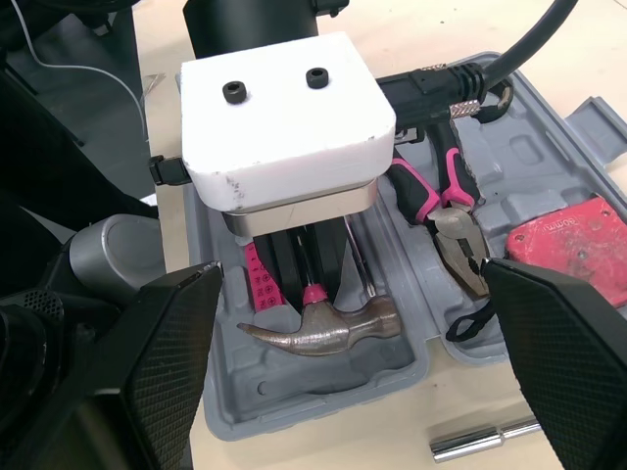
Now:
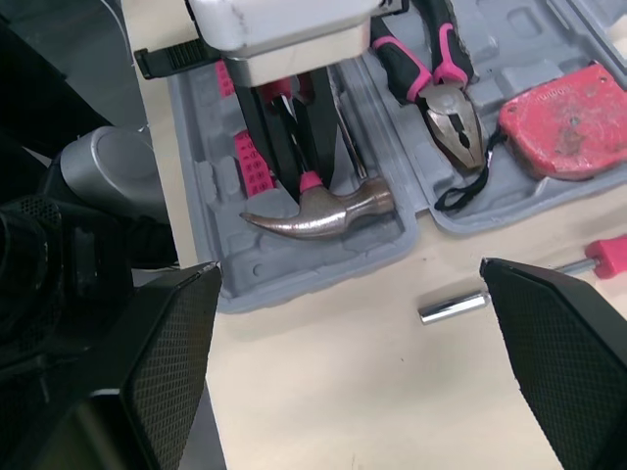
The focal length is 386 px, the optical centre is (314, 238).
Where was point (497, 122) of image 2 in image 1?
[505, 248]
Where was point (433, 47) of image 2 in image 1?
[440, 169]
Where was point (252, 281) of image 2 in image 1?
[256, 400]
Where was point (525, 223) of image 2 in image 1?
hidden
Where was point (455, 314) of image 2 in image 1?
[469, 453]
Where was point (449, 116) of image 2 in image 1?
[457, 240]
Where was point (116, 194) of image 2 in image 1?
[121, 283]
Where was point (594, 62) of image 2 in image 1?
[595, 194]
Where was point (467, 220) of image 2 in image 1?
[479, 352]
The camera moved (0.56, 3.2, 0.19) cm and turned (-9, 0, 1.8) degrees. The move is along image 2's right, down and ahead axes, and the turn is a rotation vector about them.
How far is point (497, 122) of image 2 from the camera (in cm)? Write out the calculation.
Match in image 1: (505, 248)
Lens distortion: small
With the camera's turn undone = (505, 248) rotated by (9, 0, -1.8) degrees = (506, 181)
Parallax in y = 181 − 122 = 59 px
Pixels from centre = 181 − 238 = -57 px
Depth = (focal length × move down − pixels from centre × move ahead) / parallax = (386 × 3.2 − (-57) × 0.19) / 59 = (1235.2 − (-10.83)) / 59 = 1246.03 / 59 = 21.1 cm
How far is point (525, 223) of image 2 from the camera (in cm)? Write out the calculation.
Match in image 1: hidden, so can't triangulate
Estimated depth ≈ 20.3 cm
